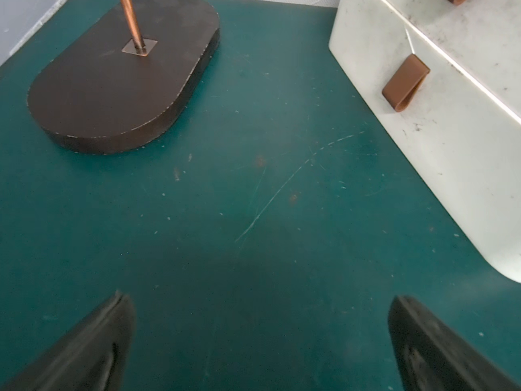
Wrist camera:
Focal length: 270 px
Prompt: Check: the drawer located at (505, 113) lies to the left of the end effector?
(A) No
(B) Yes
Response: (A) No

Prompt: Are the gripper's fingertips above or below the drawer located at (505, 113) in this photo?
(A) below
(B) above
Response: (A) below

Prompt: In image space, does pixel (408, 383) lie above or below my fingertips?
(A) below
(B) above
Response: (A) below

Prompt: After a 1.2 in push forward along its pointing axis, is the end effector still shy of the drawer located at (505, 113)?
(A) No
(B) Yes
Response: (B) Yes

